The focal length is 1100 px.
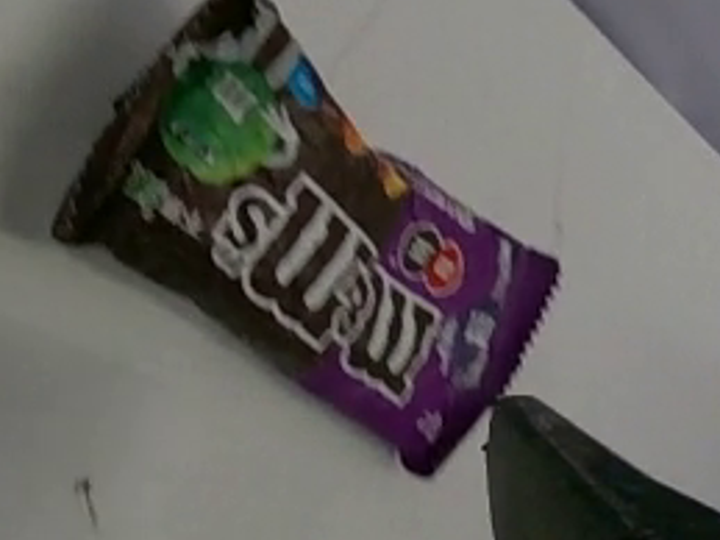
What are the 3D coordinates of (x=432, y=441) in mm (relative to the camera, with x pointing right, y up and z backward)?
(16, -39, -249)

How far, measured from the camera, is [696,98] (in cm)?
39.7

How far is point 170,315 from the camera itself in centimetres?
20.6

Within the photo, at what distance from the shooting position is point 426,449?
9.80 inches

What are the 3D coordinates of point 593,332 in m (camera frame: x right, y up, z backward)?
(0.070, -0.019, -0.335)

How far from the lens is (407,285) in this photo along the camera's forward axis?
23.1 centimetres

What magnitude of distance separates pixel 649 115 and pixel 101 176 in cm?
24.4

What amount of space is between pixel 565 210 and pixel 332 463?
0.404 feet

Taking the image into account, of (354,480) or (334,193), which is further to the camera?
(354,480)

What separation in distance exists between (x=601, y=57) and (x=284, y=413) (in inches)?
6.96

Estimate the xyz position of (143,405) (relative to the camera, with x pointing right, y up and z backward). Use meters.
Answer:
(-0.040, -0.025, -0.199)

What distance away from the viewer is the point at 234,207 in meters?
0.190

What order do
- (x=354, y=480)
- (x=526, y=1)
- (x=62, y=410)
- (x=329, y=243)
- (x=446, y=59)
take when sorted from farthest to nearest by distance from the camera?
1. (x=526, y=1)
2. (x=446, y=59)
3. (x=354, y=480)
4. (x=329, y=243)
5. (x=62, y=410)

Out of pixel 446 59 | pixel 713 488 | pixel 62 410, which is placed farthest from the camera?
pixel 713 488

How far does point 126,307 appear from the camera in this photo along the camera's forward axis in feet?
0.648

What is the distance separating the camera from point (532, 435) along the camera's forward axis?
0.414 ft

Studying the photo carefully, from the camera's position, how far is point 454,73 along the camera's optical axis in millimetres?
284

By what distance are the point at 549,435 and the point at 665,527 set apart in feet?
0.092

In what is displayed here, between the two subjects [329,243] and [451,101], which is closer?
[329,243]

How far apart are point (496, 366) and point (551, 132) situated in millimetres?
91

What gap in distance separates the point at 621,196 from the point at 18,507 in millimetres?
232

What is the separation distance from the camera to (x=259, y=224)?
19.4 centimetres
